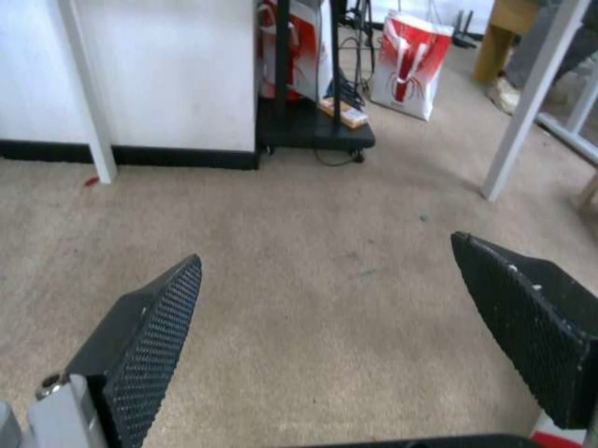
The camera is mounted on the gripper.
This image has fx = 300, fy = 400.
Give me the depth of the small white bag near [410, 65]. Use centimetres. roughly 132.2 centimeters
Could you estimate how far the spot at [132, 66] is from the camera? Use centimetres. roughly 80.2 centimeters
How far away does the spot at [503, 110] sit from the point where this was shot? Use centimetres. roughly 162.1 centimeters
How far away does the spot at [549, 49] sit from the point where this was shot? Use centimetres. roughly 79.0 centimeters
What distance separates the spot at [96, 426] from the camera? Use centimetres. roughly 6.8 centimeters
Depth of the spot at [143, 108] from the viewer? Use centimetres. roughly 85.8 centimeters
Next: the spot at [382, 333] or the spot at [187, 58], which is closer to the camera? the spot at [382, 333]
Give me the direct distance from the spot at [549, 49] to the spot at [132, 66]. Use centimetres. roughly 110.6 centimeters
